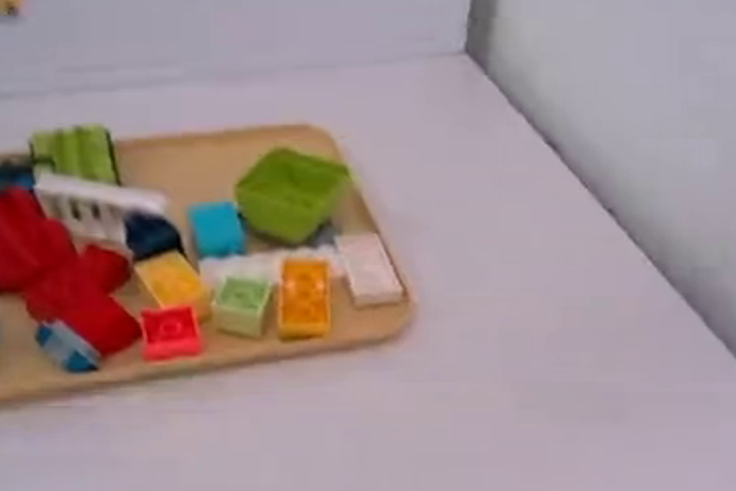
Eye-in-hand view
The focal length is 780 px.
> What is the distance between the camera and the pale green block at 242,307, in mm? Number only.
484
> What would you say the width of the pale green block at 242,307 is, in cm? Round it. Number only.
3
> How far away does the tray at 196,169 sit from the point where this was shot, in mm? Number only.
634
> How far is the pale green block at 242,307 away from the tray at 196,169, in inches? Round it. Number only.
8
